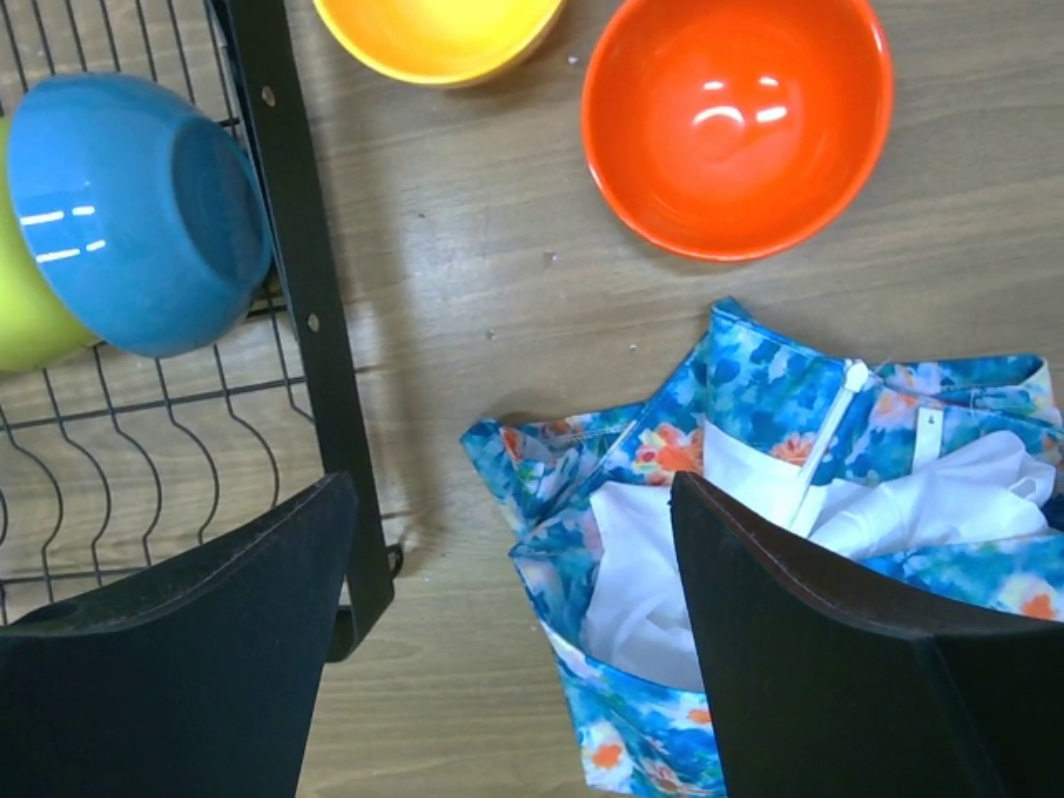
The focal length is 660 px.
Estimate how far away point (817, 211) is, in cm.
24.4
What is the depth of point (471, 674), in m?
0.367
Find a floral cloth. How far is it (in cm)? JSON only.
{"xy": [748, 381], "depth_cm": 27.0}
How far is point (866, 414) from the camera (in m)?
0.269
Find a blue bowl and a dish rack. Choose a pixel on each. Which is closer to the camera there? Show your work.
Blue bowl: pixel (135, 195), depth ≈ 23.0 cm
Dish rack: pixel (135, 458), depth ≈ 37.3 cm
Depths: 23.0 < 37.3
Closer: blue bowl
